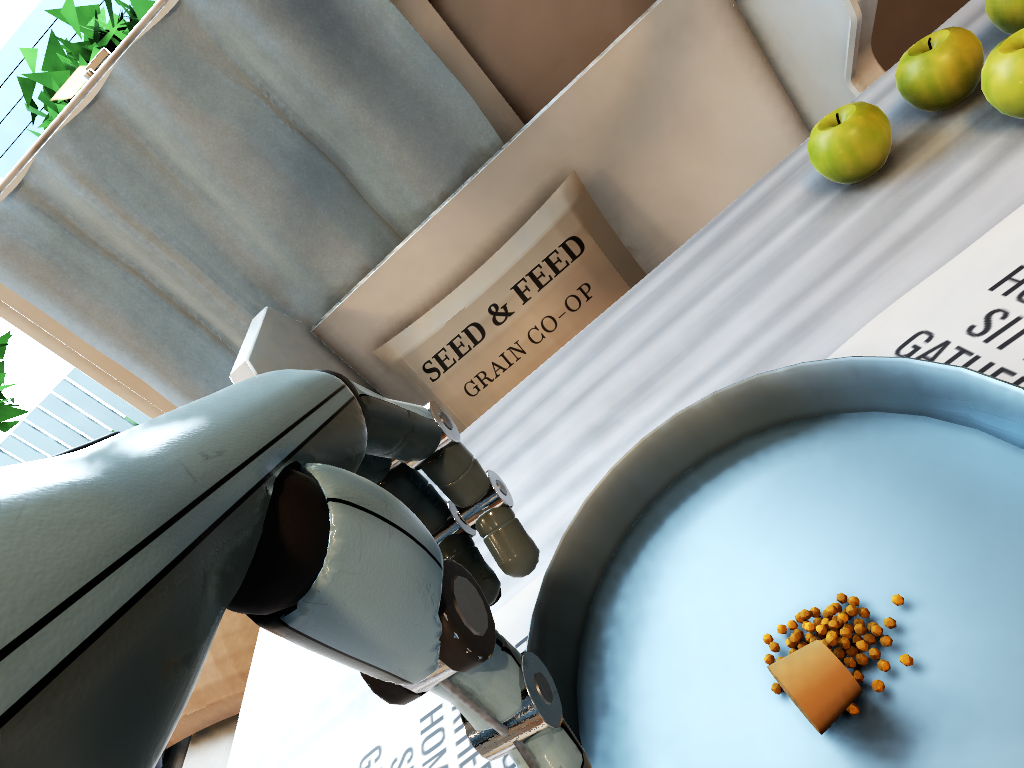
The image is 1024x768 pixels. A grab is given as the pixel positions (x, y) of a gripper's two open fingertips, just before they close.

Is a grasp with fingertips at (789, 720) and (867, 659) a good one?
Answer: Yes

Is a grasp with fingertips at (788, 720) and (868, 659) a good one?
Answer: Yes

